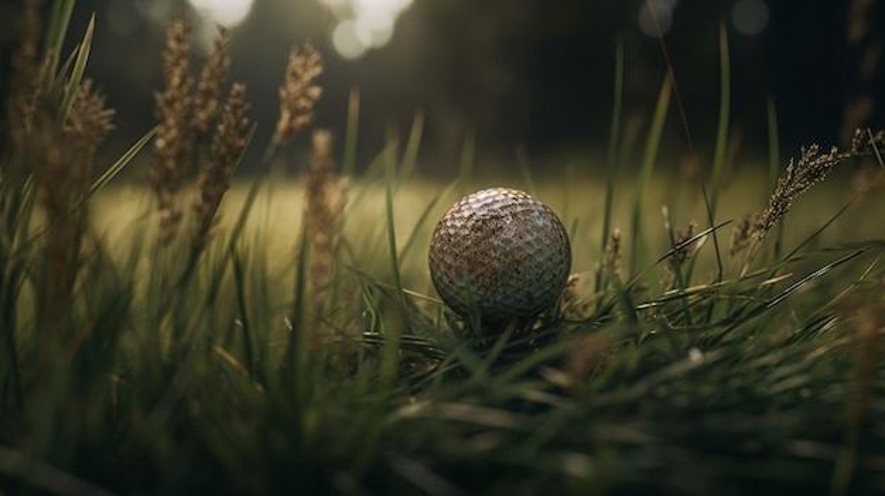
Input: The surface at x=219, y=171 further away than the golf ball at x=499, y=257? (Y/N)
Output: N
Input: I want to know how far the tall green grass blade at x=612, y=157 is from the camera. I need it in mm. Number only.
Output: 424
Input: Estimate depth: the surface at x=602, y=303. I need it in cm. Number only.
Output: 40.6
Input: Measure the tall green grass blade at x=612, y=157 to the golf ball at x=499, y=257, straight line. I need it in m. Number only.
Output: 0.061
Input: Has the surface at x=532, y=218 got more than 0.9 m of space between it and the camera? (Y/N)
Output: N
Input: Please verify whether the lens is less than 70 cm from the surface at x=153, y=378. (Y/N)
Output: Y
